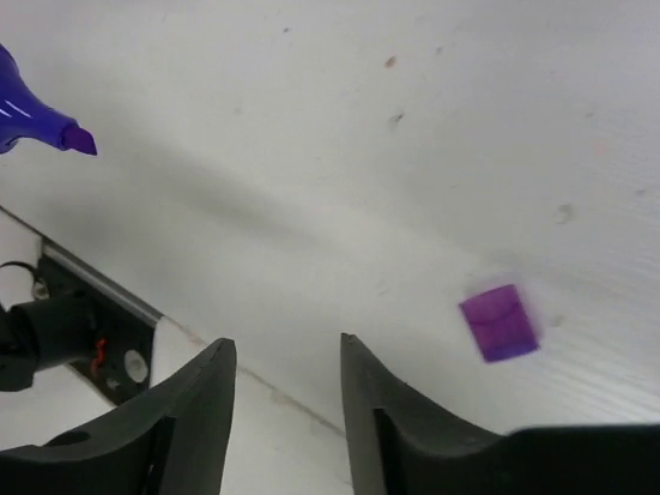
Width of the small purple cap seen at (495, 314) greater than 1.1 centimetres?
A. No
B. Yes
B.
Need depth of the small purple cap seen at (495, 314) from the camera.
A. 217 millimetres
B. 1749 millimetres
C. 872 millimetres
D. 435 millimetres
A.
